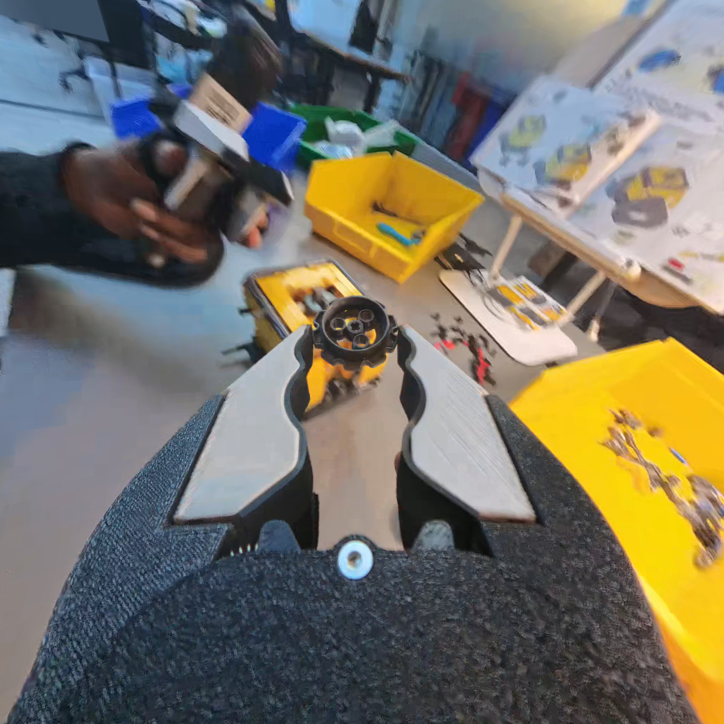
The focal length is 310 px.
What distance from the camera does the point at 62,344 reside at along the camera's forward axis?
0.889ft

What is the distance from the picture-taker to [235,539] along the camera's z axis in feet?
0.199

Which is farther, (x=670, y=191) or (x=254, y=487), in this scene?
(x=670, y=191)

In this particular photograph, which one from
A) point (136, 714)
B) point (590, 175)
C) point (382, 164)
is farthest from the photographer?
point (382, 164)

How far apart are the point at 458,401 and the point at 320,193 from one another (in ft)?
1.695

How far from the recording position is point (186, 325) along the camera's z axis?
0.324 m

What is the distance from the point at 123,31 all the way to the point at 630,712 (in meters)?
3.105

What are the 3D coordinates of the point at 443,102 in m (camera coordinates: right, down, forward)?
(1.195, -3.781, 4.506)

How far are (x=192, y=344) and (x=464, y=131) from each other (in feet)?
17.868

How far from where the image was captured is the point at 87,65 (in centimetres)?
182.7

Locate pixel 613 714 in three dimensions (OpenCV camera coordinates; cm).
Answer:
(3.0, 4.2, 3.8)

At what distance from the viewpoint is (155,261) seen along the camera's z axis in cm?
25.7

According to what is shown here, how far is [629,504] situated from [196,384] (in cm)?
45.3

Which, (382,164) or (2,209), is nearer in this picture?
(2,209)

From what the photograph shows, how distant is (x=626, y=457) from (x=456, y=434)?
41.7 cm

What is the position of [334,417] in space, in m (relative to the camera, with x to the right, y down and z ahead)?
(-0.027, 0.054, 0.302)

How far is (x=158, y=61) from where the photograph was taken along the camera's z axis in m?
1.762

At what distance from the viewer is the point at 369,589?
49mm

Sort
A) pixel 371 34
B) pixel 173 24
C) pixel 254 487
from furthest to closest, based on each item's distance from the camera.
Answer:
pixel 371 34, pixel 173 24, pixel 254 487

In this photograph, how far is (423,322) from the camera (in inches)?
17.67

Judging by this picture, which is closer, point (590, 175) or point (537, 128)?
point (590, 175)

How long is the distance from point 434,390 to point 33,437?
28.8cm

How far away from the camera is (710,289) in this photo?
314 mm
